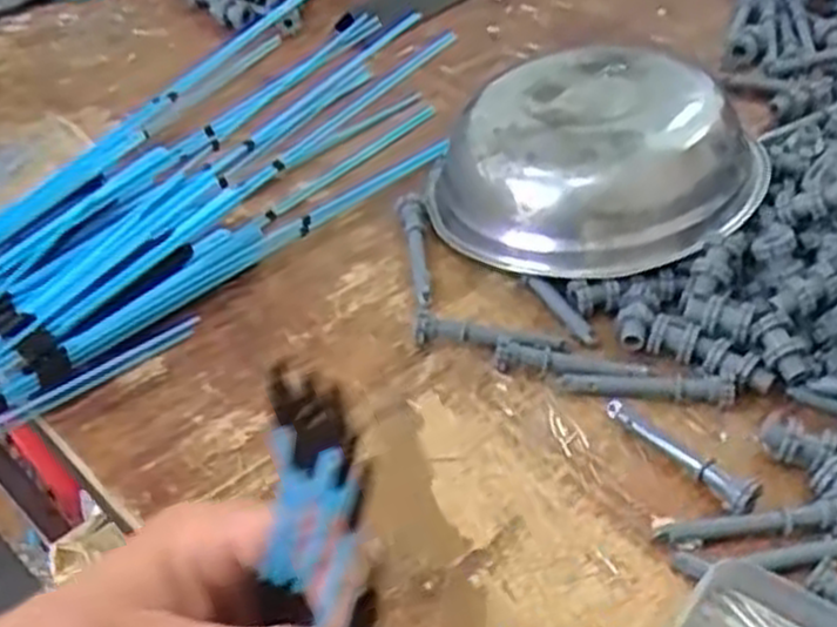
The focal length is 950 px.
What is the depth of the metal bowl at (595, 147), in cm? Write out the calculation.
Edges: (428, 173), (769, 173)
Actual size: about 23.1 cm
Size in the image = 769 - 428 = 341 px
Distance = focal length * actual size / size in the image = 950 * 23.1 / 341 = 64.4 cm
